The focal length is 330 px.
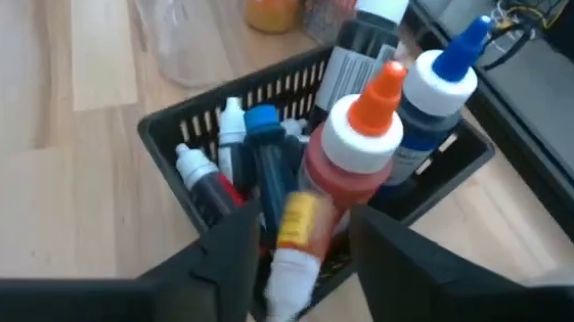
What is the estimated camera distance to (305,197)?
0.132 metres

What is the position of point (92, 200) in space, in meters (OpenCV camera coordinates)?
(-0.111, 0.023, 0.187)

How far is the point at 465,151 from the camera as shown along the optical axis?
187 mm

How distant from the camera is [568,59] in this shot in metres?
1.851

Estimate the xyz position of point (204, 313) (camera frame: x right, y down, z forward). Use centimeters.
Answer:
(-1.4, 2.5, 5.4)

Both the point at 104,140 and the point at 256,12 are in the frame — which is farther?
the point at 256,12

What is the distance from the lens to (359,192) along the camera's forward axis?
0.130 metres

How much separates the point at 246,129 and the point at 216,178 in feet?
0.096

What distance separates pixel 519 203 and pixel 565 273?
48 millimetres

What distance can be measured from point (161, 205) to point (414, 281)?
16.0cm

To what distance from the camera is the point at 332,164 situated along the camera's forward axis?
0.417ft

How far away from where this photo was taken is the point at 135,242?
17.9 cm

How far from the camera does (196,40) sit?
10.67 inches

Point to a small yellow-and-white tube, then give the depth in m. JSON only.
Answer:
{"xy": [293, 247], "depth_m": 0.124}

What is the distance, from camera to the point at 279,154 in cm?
16.0

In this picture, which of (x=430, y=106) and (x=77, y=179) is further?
(x=77, y=179)

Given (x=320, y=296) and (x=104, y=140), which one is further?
(x=104, y=140)

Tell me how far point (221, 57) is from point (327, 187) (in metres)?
0.176
